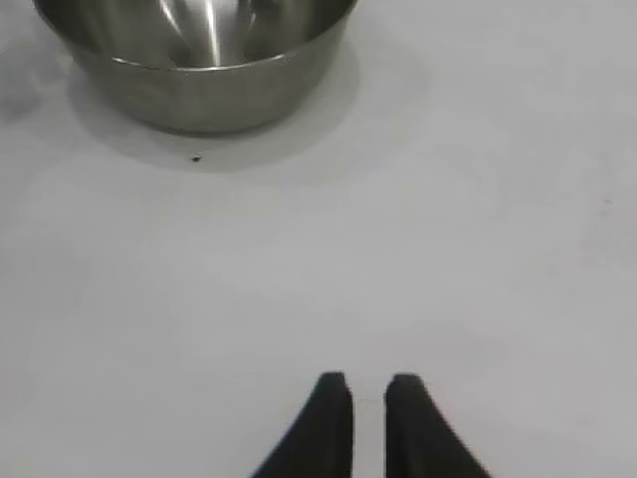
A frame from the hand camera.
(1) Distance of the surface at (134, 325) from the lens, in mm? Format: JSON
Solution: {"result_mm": 396}
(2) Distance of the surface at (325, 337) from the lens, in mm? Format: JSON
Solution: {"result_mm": 390}
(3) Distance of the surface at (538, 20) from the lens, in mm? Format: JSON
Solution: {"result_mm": 597}
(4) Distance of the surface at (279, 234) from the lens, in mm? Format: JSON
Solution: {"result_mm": 439}
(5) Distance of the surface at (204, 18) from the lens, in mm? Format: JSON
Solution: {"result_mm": 572}
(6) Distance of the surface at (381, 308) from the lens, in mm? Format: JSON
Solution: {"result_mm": 402}
